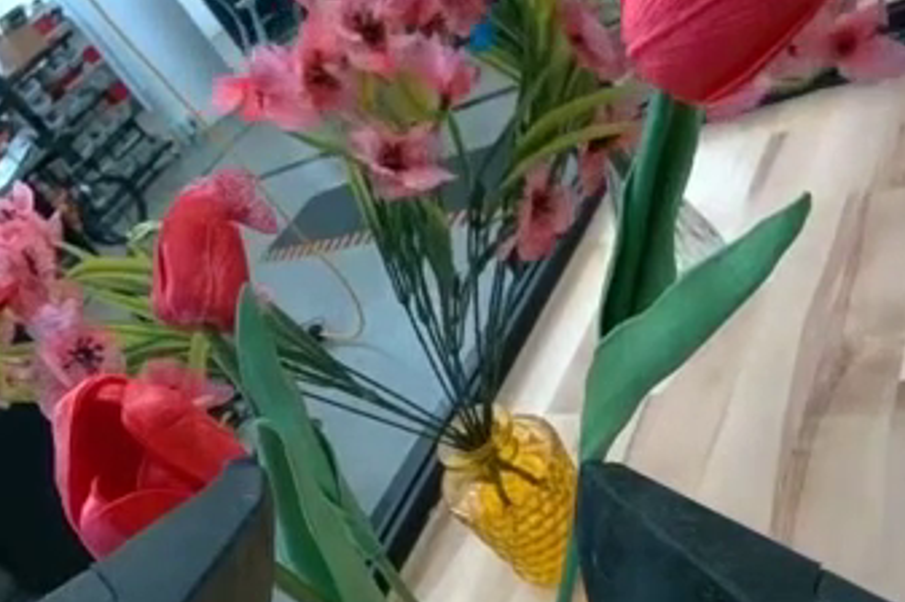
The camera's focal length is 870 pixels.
The straight-line distance between the gripper tips and the red tulip near (146,447) is 5 cm.
The axial distance from the jaws to the green leaf near (653,339) is 8 cm.
Ignoring sideways offset, the pink flower near (398,157) is ahead of the fingertips along the tool axis by 19 cm.
To reach the green leaf near (653,339), the hand has to go right.
